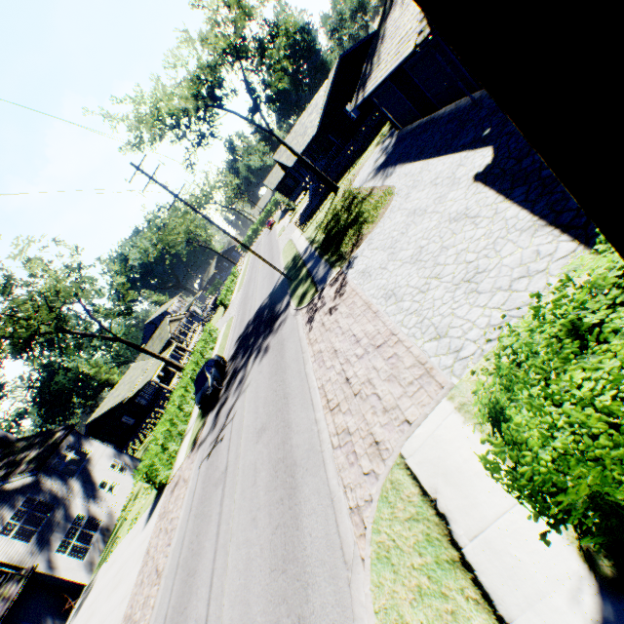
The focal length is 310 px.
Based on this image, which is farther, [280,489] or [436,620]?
[280,489]

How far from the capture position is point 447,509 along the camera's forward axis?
472 cm

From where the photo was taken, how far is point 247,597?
7.32m

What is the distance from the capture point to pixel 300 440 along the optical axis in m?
9.31

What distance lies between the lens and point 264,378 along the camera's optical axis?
15.2 metres

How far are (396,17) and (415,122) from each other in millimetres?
5333

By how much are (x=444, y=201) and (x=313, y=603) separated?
37.2 feet

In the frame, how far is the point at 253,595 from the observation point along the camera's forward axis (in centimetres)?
720

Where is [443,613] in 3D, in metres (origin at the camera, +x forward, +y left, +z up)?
(4.02, -1.69, -3.89)

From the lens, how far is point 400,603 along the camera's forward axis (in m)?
4.50

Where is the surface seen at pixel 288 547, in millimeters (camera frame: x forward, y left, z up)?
(7152, 548, -5398)

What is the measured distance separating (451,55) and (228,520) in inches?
784

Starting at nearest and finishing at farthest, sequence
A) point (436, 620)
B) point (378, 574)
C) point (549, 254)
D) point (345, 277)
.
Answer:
point (436, 620) < point (378, 574) < point (549, 254) < point (345, 277)

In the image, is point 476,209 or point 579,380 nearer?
point 579,380

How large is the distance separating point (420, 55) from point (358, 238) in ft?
29.0

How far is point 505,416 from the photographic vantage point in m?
2.88

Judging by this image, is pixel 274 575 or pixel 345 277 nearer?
pixel 274 575

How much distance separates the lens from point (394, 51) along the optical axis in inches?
593

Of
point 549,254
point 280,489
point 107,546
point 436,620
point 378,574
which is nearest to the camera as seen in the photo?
point 436,620

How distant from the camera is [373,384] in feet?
26.1

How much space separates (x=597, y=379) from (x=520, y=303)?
152 inches

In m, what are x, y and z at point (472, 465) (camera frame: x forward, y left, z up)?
(4.79, -2.46, -2.36)

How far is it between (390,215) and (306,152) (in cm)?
4838
